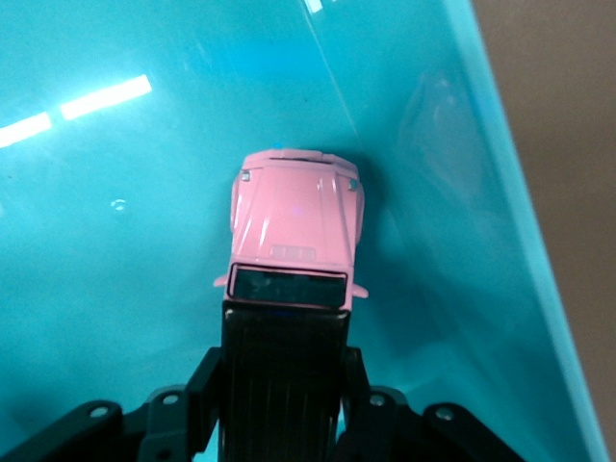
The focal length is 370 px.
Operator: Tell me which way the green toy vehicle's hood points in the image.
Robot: The toy vehicle is pink, not green, and its hood points toward the top of the image.
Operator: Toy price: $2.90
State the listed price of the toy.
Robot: $2.90
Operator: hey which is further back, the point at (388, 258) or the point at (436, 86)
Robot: the point at (388, 258)
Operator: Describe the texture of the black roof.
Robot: It has raised ridges running lengthwise along it.
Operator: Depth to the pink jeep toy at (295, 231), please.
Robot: 13.8cm
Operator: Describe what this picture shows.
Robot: A pink and black toy car sits on a glossy turquoise surface, with black gripper fingers on either side of it and a brown area at the right.
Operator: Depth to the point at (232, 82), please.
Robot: 15.5cm
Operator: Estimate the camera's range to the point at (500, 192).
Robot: 11.3cm
